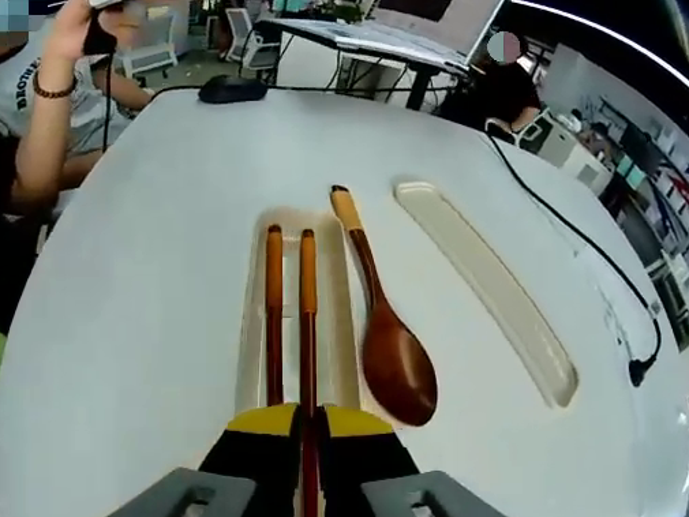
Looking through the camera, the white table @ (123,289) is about 131mm away.
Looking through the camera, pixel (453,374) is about 151mm away.
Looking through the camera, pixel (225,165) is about 228mm away.
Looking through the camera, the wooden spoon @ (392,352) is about 139mm away.
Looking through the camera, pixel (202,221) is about 180mm away.
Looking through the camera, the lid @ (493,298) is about 201mm away.
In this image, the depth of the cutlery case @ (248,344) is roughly 134mm.
